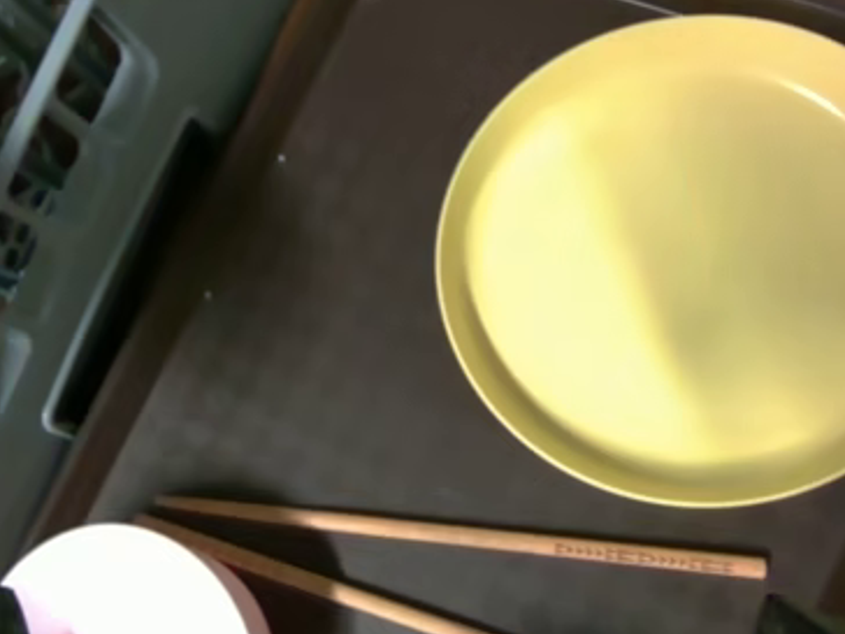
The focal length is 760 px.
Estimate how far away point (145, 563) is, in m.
0.297
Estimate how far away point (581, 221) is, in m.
0.303
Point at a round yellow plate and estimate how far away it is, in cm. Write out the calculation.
Location: (713, 238)
Endpoints: (709, 17), (709, 505)
Apparent span = 505 - 17 = 488 px
True span ~ 18.7 cm
Depth = focal length * true span / apparent span = 760 * 18.7 / 488 = 29.1 cm
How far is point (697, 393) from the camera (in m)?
0.282
